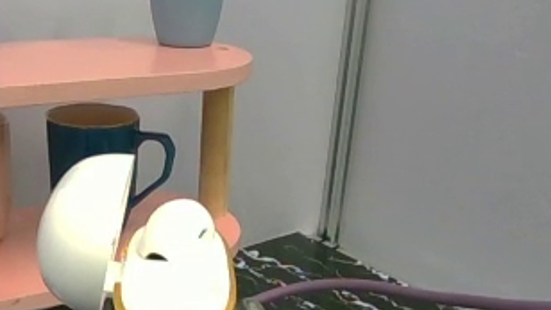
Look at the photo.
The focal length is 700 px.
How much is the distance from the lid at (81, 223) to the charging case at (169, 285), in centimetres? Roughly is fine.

2

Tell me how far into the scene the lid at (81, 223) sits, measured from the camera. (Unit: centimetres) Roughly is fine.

12

